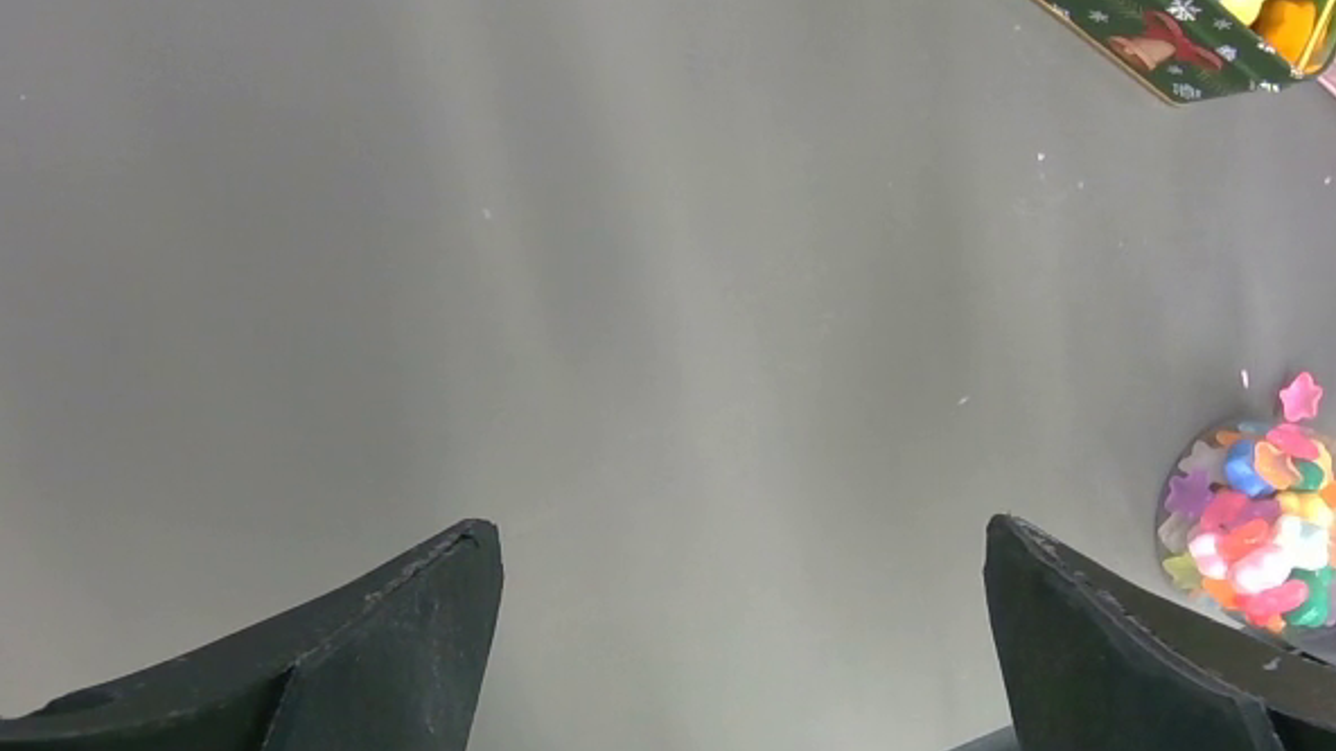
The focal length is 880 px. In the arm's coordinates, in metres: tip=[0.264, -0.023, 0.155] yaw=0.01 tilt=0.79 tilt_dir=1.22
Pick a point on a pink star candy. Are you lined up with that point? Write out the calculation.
Pink star candy: pixel (1301, 398)
Where the gripper would land if it went straight down: (593, 427)
Gap right in the picture: about 0.315 m
Gap up in the picture: about -0.003 m
Picture right, in the arm's axes = (cos(yaw), sin(yaw)) = (cos(0.01), sin(0.01)) = (1.000, 0.010)
Picture up, in the arm's axes = (-sin(yaw), cos(yaw)) = (-0.010, 1.000)
Move = gap right * picture right + gap up * picture up = 0.315 * (1.000, 0.010) + (-0.003) * (-0.010, 1.000) = (0.315, 0.000) m
Target = tip + move = (0.264, -0.023) + (0.315, 0.000) = (0.579, -0.023) m
Distance to move = sqrt(0.315^2 + 0.000^2) = 0.315 m
Lined up (within 0.02 m)? 0.315 >= 0.02, so no
